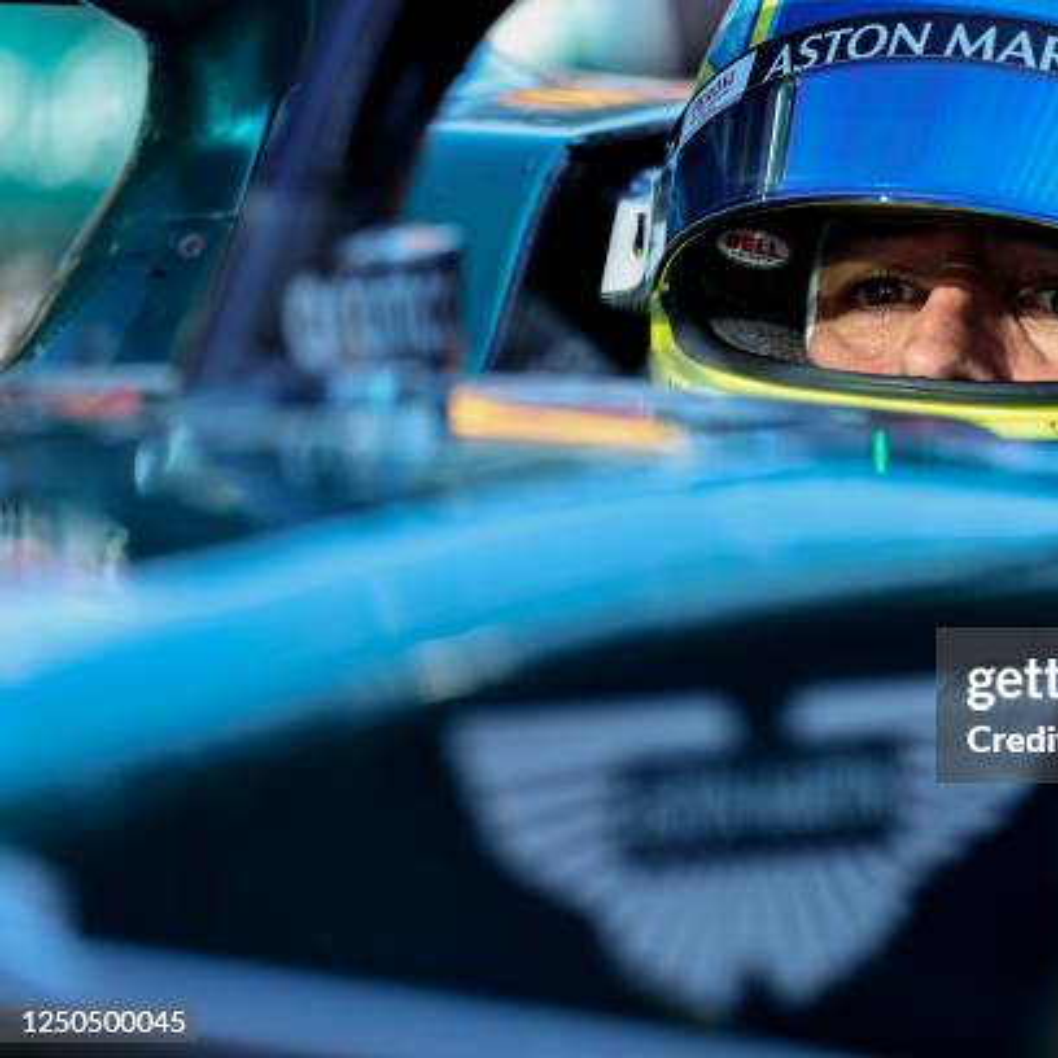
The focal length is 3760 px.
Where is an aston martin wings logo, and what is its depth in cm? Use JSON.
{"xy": [724, 828], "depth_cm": 106.1}
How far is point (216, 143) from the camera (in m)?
1.751
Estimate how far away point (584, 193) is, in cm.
179.8
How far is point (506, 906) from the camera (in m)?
1.041
